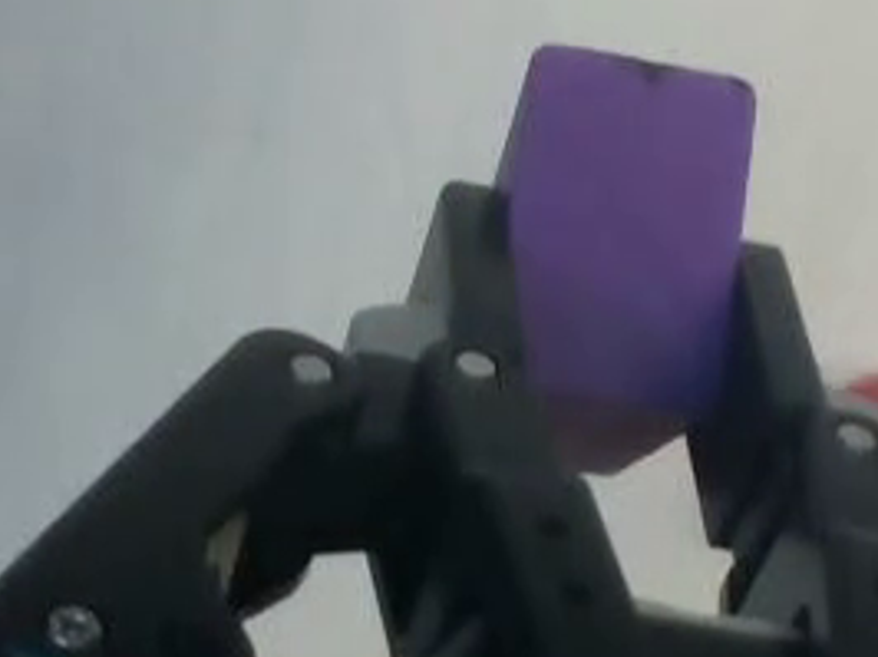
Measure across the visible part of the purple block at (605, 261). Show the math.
Physical span ≈ 2.5 cm
Edge pixels: (512, 248), (731, 279)
Span in pixels = √((731 − 512)² + (279 − 248)²) = 221 px
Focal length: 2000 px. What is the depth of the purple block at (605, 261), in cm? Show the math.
Distance = focal length × physical span ÷ span in pixels = 2000 × 2.5 ÷ 221 = 22.6 cm
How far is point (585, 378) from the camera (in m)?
0.218
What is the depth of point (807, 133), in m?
0.401
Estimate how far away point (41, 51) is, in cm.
38.6
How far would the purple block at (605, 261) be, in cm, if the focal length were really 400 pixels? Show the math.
Distance = focal length × physical span ÷ span in pixels = 400 × 2.5 ÷ 221 = 4.5 cm
